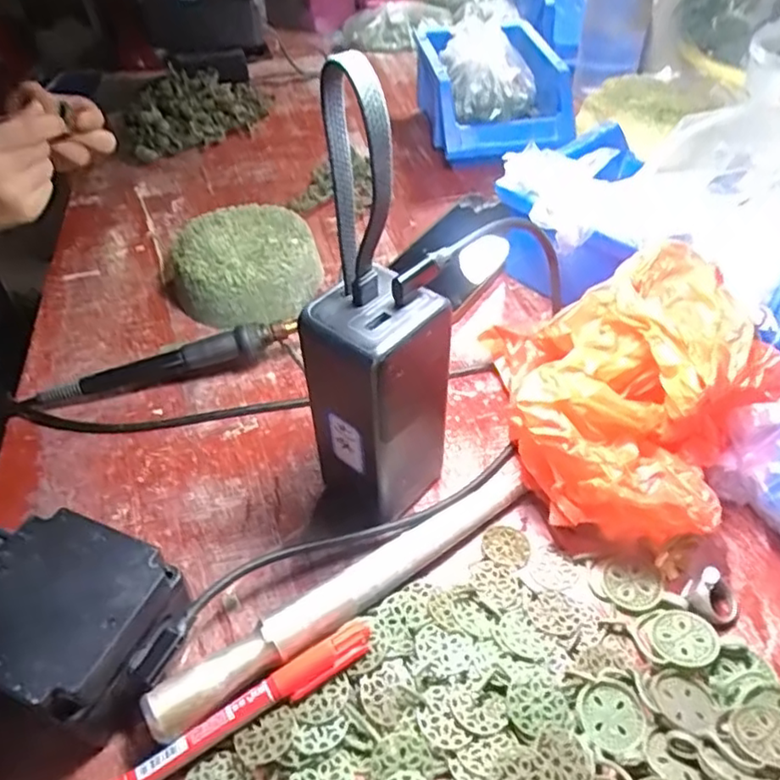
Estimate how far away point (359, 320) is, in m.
0.266
